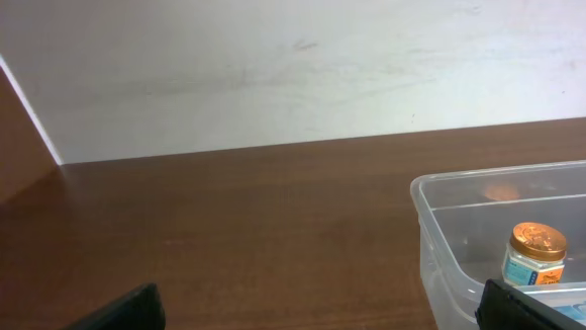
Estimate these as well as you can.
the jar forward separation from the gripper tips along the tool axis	5.6 inches
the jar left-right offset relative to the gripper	right 6.8 inches
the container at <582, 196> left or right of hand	right
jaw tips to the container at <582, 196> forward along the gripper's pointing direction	7.3 inches
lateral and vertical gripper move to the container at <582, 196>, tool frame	right 9.1 inches, down 2.6 inches
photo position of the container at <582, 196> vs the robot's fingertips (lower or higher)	higher
